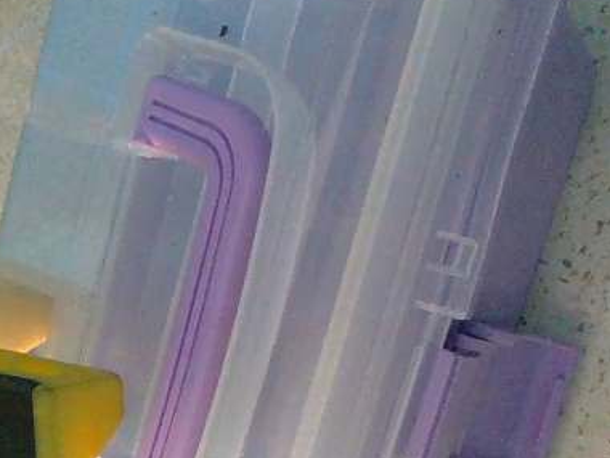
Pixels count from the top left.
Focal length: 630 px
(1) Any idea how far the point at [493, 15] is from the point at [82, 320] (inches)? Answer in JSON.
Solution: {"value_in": 5.3}
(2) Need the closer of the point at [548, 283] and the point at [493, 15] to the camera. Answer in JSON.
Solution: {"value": "point at [493, 15]"}
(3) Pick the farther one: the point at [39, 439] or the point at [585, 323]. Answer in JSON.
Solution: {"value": "point at [585, 323]"}
